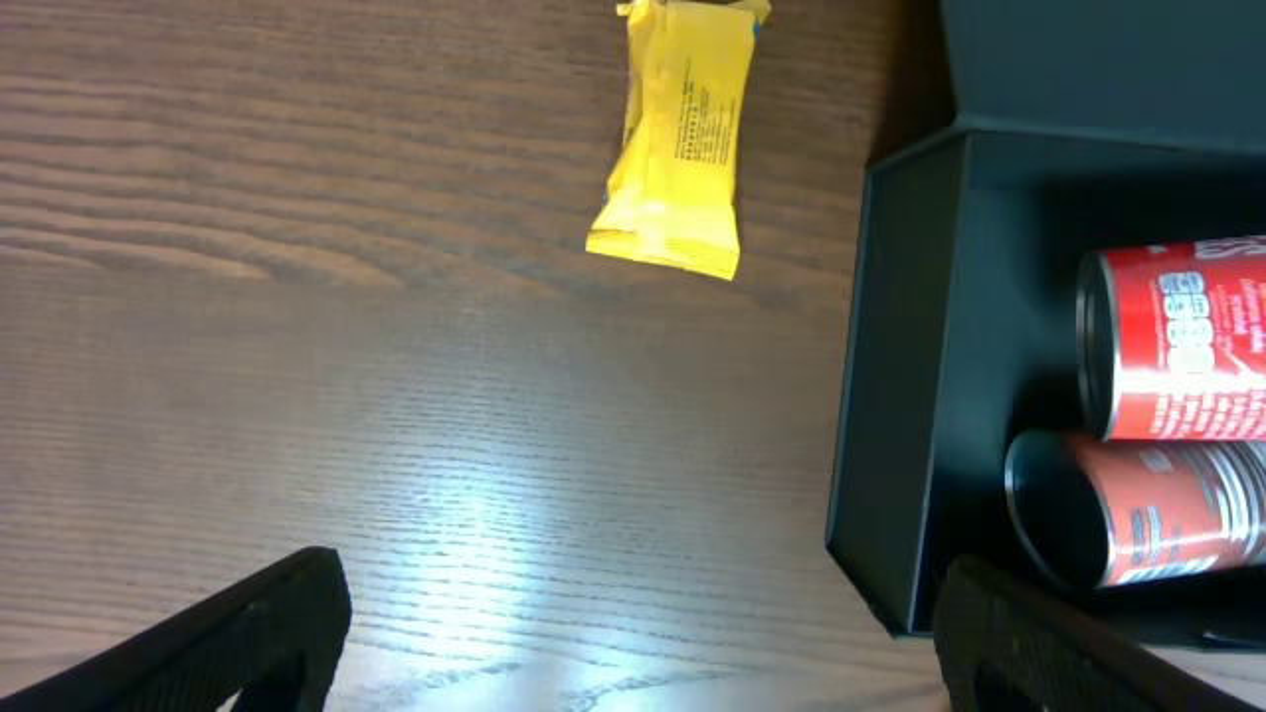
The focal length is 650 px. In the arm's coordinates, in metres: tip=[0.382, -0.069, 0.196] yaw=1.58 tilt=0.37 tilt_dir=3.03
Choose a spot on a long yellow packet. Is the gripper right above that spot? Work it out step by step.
Long yellow packet: pixel (665, 218)
Spot straight below the gripper: (614, 390)
Offset right in the image ≈ 0.020 m
Offset up in the image ≈ 0.076 m
Image right, in the arm's axes = (cos(yaw), sin(yaw)) = (cos(1.58), sin(1.58)) = (-0.009, 1.000)
Image up, in the arm's axes = (-sin(yaw), cos(yaw)) = (-1.000, -0.009)
Move = offset right × image right + offset up × image up = 0.020 × (-0.009, 1.000) + 0.076 × (-1.000, -0.009) = (-0.076, 0.019) m
New position = tip + move = (0.382, -0.069) + (-0.076, 0.019) = (0.306, -0.050) m
Length of the move = √((-0.076)² + 0.019²) = 0.078 m
Lined up (within 0.02 m)? 0.078 ≥ 0.02, so no
